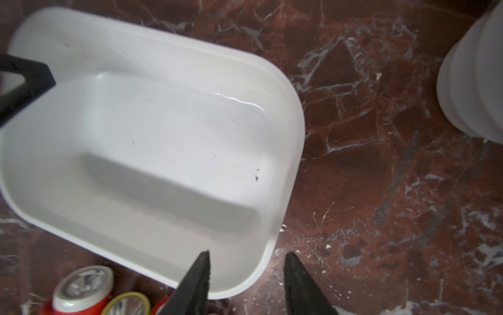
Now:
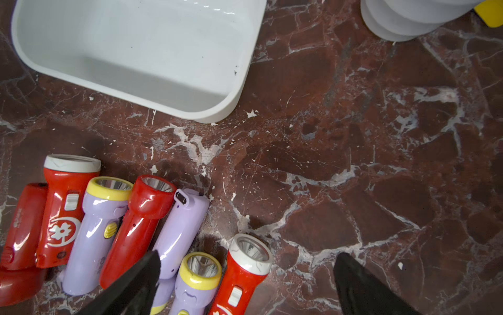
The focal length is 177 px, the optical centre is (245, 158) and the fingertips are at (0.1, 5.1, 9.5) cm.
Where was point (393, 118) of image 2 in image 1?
[473, 247]
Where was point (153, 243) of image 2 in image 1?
out of view
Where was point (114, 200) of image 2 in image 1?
out of view
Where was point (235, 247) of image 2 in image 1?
out of view
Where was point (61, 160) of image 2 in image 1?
[69, 301]
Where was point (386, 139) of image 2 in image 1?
[461, 274]
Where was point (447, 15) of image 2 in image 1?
out of view
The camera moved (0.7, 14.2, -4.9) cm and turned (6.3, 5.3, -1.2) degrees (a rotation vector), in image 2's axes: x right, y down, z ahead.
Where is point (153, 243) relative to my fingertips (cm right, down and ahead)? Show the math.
In image 1: out of view, so can't triangulate
Depth by eye ≈ 21.8 cm
Right of the camera ≈ -11.3 cm
Down from the camera ≈ 9.7 cm
From the fingertips = (right, down, depth) − fingertips = (-11.3, 9.7, 21.8) − (0.1, 5.1, 9.5) = (-11.4, 4.6, 12.3) cm
If I closed now, would that point be between the fingertips? no
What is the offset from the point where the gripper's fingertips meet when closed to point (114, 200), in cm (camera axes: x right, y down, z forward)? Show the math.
In image 1: out of view, so can't triangulate
Depth by eye ≈ 19.2 cm
Right of the camera ≈ -14.2 cm
Down from the camera ≈ 4.2 cm
From the fingertips = (right, down, depth) − fingertips = (-14.2, 4.2, 19.2) − (0.1, 5.1, 9.5) = (-14.3, -0.9, 9.7) cm
If I closed now, would that point be between the fingertips? no
